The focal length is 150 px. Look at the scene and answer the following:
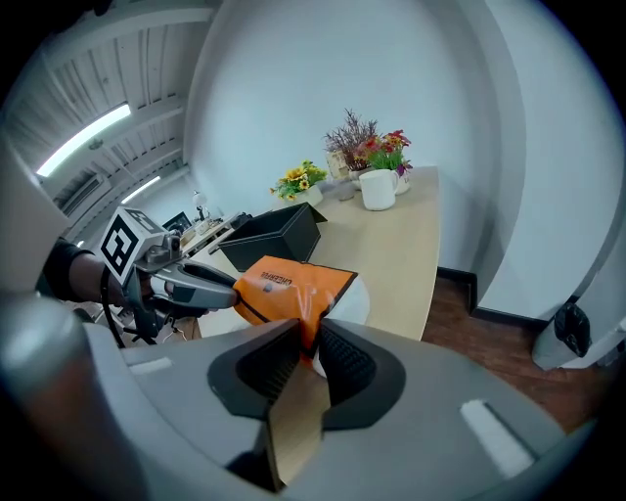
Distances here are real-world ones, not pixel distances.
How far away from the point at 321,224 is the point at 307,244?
14.4cm

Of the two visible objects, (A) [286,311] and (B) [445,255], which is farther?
(B) [445,255]

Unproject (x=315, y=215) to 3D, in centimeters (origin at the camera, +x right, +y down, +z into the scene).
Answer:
(0.9, -8.8, 38.4)

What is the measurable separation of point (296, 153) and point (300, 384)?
129.4cm

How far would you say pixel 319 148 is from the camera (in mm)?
898

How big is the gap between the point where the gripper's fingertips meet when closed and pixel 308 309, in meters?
0.008

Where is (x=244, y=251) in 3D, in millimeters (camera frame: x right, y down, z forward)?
(-143, 7, 292)

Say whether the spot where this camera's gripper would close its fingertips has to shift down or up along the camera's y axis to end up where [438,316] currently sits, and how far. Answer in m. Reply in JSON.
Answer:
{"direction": "down", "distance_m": 0.362}

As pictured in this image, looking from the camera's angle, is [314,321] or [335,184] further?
[335,184]

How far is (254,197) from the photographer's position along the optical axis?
1.883m

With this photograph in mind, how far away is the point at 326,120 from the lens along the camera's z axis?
0.738 m

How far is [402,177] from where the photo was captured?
0.362 meters

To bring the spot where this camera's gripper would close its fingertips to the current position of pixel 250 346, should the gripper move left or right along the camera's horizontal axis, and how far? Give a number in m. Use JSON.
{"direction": "left", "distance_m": 0.024}

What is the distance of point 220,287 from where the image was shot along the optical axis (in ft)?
0.516

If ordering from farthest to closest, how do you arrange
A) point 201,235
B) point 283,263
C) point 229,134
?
point 229,134, point 201,235, point 283,263

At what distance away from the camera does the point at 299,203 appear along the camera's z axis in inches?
22.51

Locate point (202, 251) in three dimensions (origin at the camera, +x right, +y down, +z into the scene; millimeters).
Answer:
(-612, 18, 716)

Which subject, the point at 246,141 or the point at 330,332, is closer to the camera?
the point at 330,332

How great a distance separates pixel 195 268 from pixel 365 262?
0.887 ft

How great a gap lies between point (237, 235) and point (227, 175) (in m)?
2.349

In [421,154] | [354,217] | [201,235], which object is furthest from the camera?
[201,235]

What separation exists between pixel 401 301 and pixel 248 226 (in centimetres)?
39.8

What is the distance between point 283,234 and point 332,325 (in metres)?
0.167

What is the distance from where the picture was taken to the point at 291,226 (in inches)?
9.95

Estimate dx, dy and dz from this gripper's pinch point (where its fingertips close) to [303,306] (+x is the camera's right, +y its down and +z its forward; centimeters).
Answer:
(0.0, -0.6, 0.7)

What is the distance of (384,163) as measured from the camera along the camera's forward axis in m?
0.382

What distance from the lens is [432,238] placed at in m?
0.218
